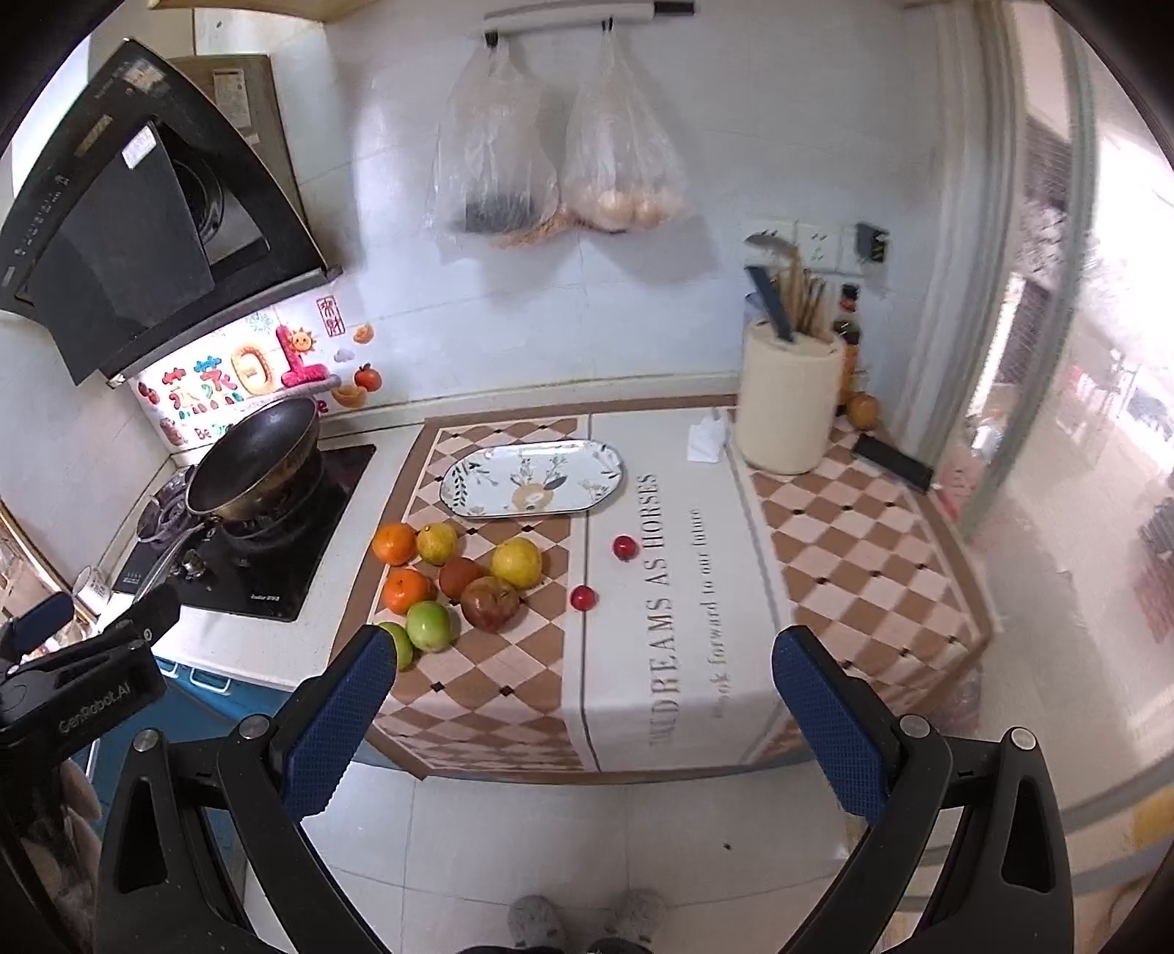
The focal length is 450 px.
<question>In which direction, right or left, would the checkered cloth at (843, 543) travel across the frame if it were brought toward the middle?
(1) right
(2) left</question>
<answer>2</answer>
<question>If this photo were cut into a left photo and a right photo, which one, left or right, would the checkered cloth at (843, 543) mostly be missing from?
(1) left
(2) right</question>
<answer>1</answer>
